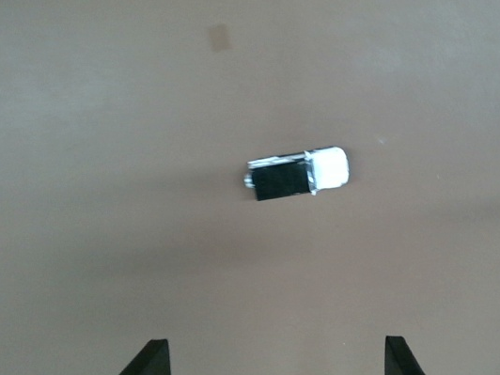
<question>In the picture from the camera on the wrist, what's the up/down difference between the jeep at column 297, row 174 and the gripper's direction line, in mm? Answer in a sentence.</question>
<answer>In the gripper's frame, the jeep at column 297, row 174 sits relative to its pointing line, up or down, at 77 mm up.</answer>
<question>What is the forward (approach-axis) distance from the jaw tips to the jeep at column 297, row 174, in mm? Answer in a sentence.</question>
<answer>The gripper's remaining advance to be level with the jeep at column 297, row 174 is 318 mm.</answer>
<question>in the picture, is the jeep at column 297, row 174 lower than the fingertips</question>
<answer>No.</answer>
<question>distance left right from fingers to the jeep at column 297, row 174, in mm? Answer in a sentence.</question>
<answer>The left/right gap between the gripper fingers and the jeep at column 297, row 174 measures 3 mm right.</answer>
